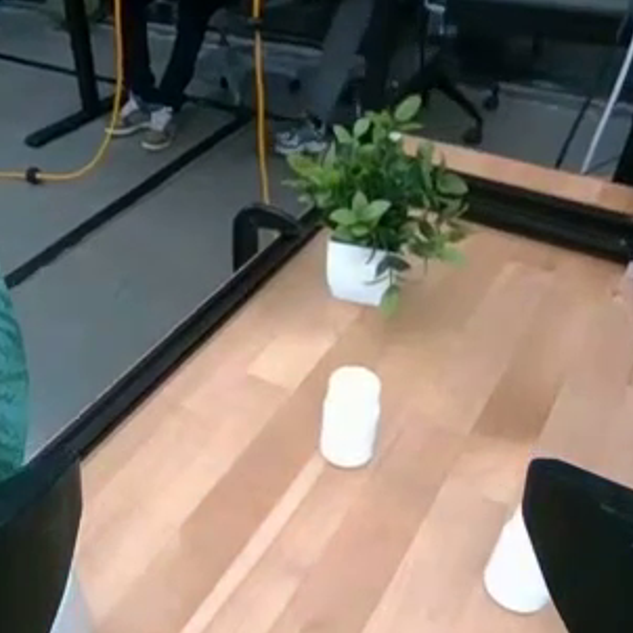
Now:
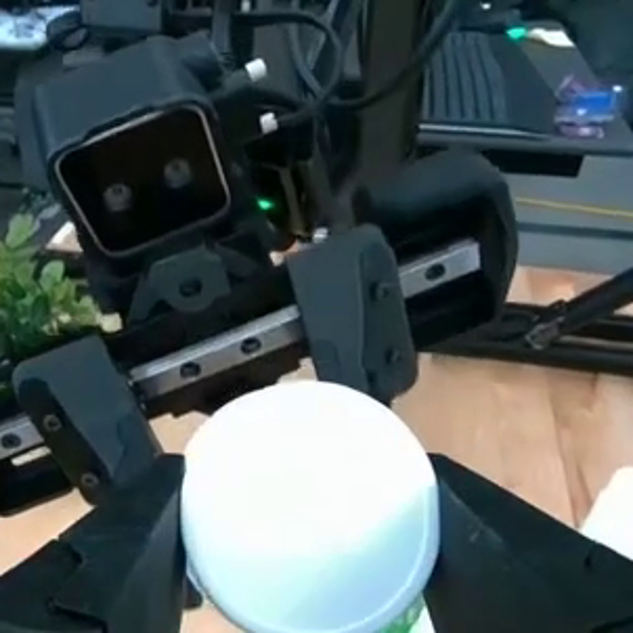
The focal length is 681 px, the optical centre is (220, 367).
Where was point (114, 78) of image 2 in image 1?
out of view
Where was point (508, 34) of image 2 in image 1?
out of view
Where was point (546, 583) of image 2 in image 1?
on the gripper
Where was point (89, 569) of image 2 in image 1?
on the gripper
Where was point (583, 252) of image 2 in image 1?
out of view
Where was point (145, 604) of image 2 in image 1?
on the gripper
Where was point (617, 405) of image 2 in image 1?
out of view
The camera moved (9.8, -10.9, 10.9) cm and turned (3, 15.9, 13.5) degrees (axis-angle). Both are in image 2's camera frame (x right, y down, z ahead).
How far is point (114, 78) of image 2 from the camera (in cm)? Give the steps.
Same point in image 1: out of view, so can't triangulate
Estimated depth ≈ 19.0 cm
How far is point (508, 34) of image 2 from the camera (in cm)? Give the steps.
Same point in image 1: out of view, so can't triangulate
Estimated depth ≈ 119.8 cm
